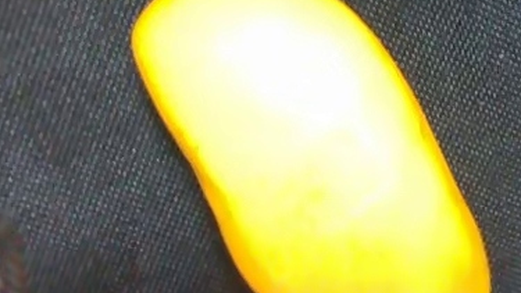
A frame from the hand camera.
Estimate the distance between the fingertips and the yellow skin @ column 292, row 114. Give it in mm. 73 millimetres
